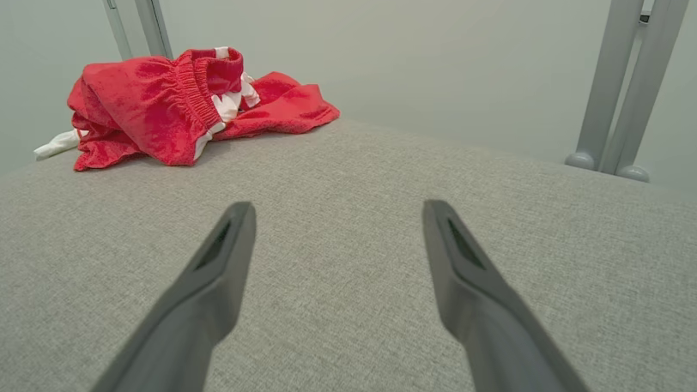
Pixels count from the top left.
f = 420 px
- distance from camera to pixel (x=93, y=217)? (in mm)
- 327 mm
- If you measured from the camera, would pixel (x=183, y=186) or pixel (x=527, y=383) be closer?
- pixel (x=527, y=383)
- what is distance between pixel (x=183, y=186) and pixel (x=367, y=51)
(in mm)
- 510 mm
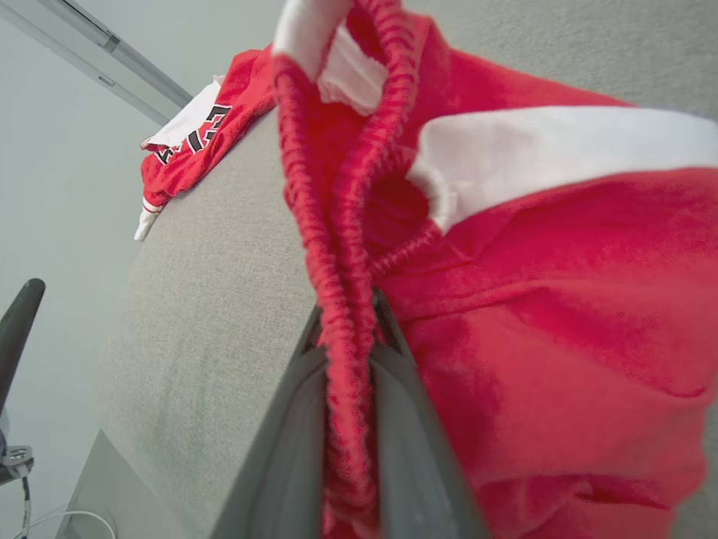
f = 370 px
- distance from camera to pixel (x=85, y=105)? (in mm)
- 859 mm
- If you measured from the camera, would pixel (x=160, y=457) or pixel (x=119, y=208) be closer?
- pixel (x=160, y=457)
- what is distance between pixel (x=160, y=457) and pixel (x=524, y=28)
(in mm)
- 424 mm
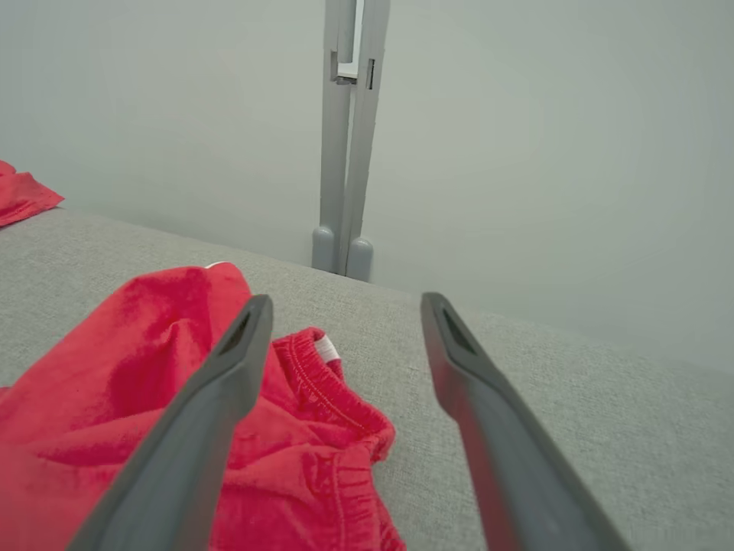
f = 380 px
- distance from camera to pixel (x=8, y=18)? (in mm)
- 555 mm
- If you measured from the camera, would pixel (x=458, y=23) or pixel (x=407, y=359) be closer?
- pixel (x=407, y=359)
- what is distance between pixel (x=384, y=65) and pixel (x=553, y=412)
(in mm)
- 425 mm
